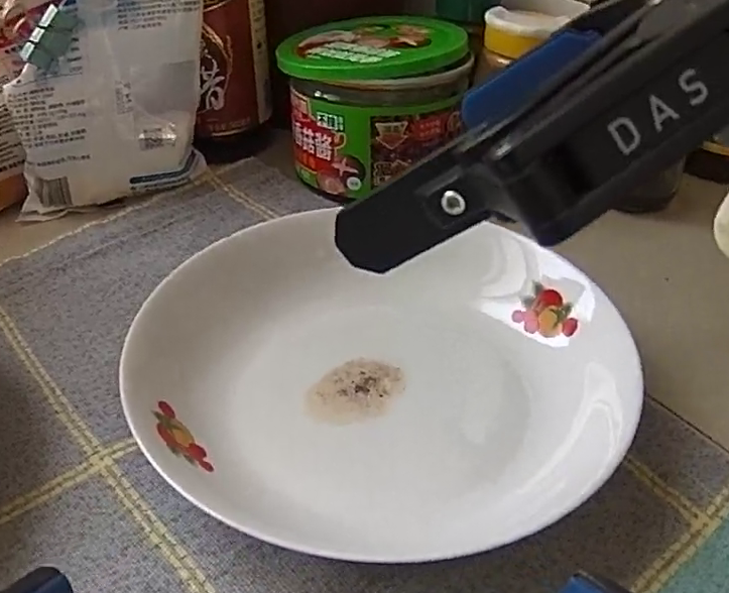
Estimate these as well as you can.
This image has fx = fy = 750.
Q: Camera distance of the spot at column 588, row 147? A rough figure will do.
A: Roughly 12 centimetres
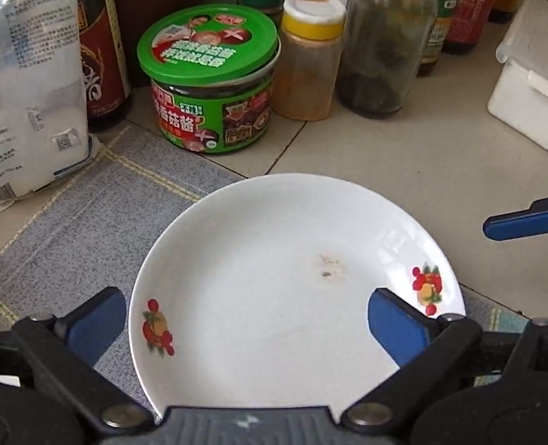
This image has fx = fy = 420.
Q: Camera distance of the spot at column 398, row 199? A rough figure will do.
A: Roughly 30 centimetres
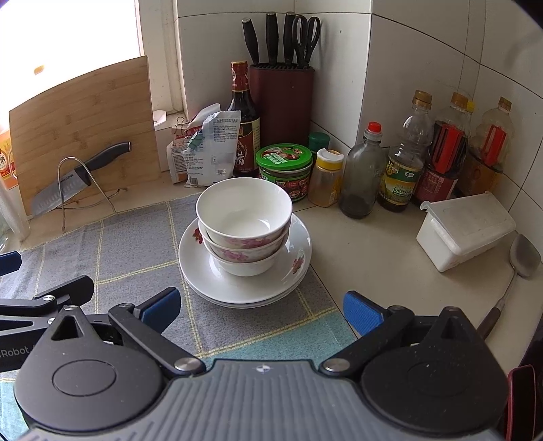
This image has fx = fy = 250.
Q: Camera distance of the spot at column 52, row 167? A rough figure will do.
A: Roughly 37 centimetres
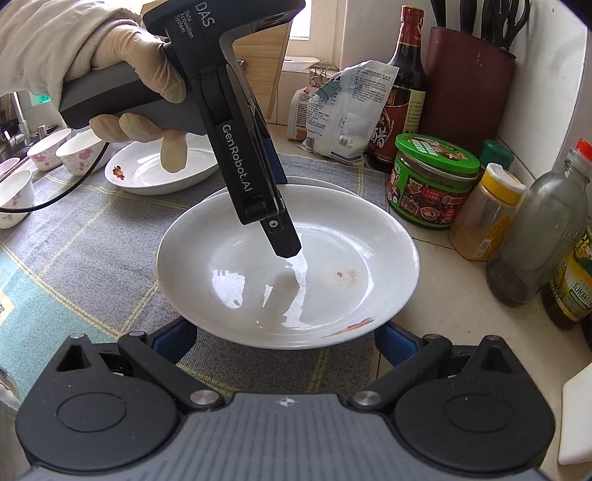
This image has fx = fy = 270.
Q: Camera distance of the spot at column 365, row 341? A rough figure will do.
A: Roughly 18 centimetres
